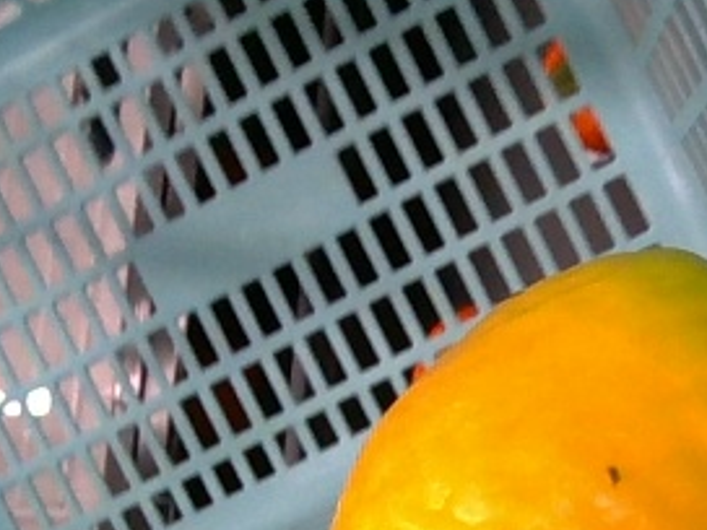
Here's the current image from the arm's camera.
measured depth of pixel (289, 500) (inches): 15.4
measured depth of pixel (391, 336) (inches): 19.8
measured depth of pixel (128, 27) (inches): 16.2
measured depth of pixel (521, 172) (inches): 19.0
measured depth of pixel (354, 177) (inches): 19.7
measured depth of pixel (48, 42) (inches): 16.4
